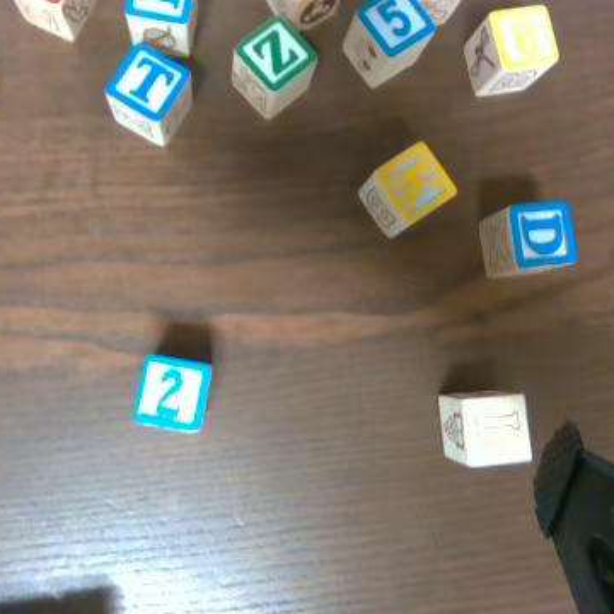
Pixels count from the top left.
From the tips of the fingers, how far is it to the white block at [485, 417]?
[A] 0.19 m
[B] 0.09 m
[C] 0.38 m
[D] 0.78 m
A
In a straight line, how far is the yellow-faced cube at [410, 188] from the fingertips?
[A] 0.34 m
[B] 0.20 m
B
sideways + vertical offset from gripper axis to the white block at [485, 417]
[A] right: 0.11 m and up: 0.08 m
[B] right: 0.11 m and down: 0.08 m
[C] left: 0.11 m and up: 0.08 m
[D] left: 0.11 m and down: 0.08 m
B
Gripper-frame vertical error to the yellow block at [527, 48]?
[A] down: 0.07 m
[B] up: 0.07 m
B
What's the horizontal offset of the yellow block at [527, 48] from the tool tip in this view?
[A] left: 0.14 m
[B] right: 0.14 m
B
